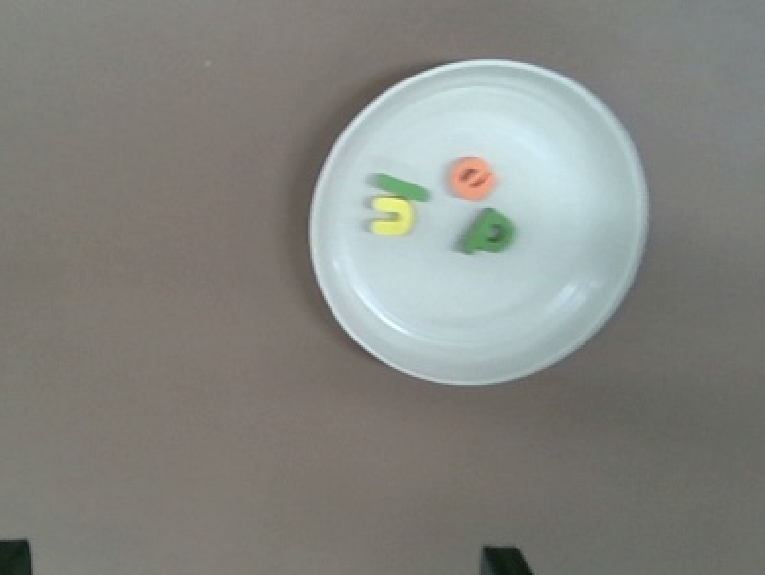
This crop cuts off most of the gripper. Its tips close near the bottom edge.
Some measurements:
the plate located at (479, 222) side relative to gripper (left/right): Right
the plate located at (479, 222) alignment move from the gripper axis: Right by 0.116 m and up by 0.063 m
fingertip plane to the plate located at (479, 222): 0.311 m
